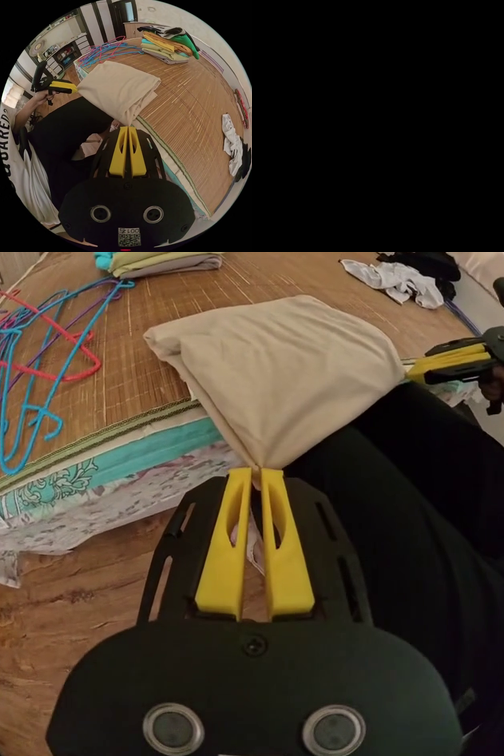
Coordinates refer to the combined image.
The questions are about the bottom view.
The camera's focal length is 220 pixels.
[request] Distance of the surface at (211, 546) from the lens in inches? Write numbers in words.
[reply] three inches
[request] From the camera, how far is the surface at (199, 406) in inches? Write numbers in words.
[reply] nine inches
[request] Tell me the distance from the viewpoint to the surface at (178, 398). Report lengths in inches. Write numbers in words.
[reply] nine inches
[request] What distance separates the surface at (211, 546) from the surface at (199, 406) in inches? Write numbers in words.
[reply] eight inches
[request] distance from camera to the surface at (295, 537) in inches? Write numbers in words.
[reply] three inches
[request] How far away does the surface at (140, 318) sit from the point where this was shot in inches? Write numbers in words.
[reply] ten inches
